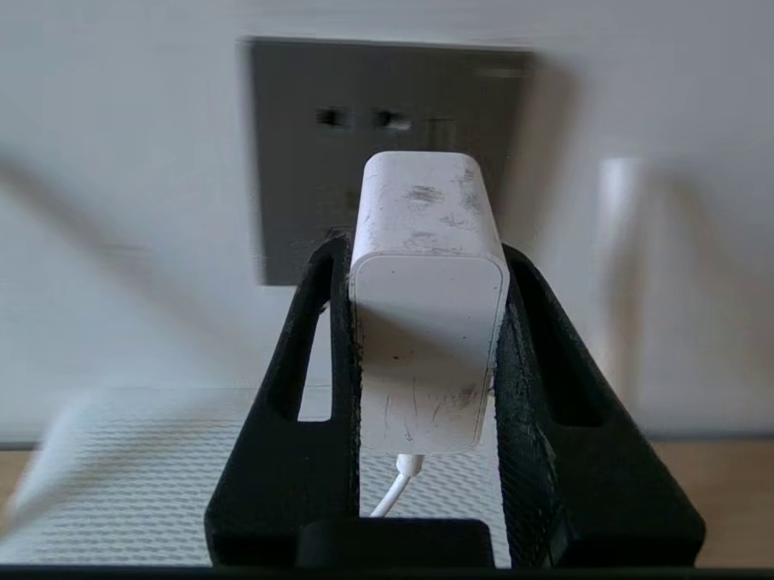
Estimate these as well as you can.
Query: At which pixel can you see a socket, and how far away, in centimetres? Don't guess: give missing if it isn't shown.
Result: 387,138, 18.5 cm
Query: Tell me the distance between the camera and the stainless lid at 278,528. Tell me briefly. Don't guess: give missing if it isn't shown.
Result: missing
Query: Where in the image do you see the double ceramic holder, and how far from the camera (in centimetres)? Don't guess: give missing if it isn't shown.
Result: missing
